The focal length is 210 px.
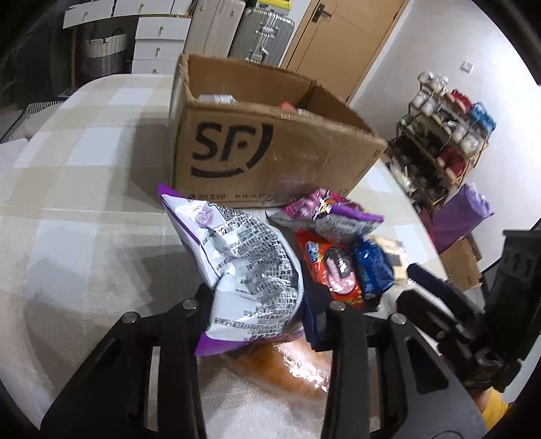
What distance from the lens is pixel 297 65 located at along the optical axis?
63.79 inches

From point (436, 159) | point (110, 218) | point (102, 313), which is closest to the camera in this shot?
point (102, 313)

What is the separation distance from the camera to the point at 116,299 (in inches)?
3.73

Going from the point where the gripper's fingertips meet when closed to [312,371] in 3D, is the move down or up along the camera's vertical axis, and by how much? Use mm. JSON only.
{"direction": "down", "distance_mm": 69}

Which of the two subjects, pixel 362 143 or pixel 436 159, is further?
pixel 436 159

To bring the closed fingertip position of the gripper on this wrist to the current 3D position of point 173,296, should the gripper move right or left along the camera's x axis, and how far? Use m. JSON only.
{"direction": "left", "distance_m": 0.055}

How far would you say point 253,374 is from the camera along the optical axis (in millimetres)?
97

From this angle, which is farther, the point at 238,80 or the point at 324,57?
the point at 324,57

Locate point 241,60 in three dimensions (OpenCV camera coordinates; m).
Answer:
(-0.022, -0.141, 0.151)

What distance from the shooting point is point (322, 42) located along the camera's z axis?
1.419 m

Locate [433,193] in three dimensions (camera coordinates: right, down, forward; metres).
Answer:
(1.492, -0.191, 1.390)

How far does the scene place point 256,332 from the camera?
0.074 meters

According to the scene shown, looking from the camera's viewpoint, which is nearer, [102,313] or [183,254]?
[102,313]

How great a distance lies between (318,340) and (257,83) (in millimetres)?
210

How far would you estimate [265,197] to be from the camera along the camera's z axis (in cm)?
16.3

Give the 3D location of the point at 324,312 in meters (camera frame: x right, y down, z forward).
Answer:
(0.023, 0.037, 0.071)

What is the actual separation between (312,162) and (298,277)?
0.087 m

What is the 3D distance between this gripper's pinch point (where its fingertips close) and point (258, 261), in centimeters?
4.3

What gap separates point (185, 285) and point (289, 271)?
0.071m

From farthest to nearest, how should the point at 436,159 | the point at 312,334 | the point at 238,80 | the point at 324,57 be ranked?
the point at 324,57
the point at 436,159
the point at 238,80
the point at 312,334

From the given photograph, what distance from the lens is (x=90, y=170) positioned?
137 mm

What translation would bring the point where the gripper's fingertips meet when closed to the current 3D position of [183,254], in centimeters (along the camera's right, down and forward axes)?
(-5.5, -0.8, 0.0)

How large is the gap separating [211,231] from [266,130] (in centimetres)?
6.3

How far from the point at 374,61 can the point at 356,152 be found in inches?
100.99

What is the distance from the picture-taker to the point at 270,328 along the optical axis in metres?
0.077

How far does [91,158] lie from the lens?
0.144 metres

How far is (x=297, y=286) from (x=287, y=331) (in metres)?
0.023
